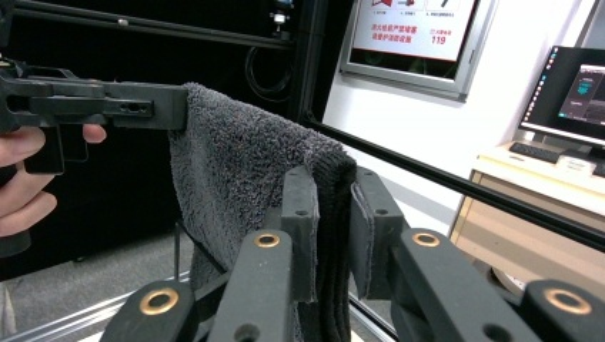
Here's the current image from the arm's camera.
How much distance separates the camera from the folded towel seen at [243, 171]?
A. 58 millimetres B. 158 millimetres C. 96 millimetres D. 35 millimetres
B. 158 millimetres
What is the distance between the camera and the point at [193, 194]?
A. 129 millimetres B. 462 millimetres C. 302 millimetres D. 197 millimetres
D. 197 millimetres
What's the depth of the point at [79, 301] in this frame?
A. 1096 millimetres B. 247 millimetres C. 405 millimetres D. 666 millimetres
A. 1096 millimetres
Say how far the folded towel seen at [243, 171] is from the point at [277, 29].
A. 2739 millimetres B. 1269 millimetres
B. 1269 millimetres
